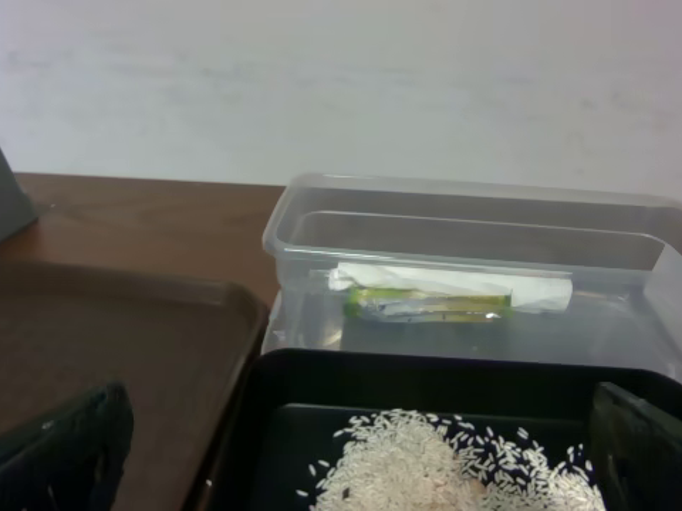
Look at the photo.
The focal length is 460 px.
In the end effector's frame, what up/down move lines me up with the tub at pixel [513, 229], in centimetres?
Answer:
7.4 centimeters down.
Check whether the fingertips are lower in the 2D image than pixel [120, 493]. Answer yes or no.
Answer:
No.
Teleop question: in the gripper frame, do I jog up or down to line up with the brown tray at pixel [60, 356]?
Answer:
Down.
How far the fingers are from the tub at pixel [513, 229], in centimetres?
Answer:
33.4 centimeters.
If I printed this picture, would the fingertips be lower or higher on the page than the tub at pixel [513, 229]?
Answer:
Lower.
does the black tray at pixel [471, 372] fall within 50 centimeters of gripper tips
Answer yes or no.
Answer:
Yes.
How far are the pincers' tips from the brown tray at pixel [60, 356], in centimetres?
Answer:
31.6 centimeters.
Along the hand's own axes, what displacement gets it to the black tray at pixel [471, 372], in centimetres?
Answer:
7.5 centimeters right, 12.0 centimeters down, 16.5 centimeters forward.
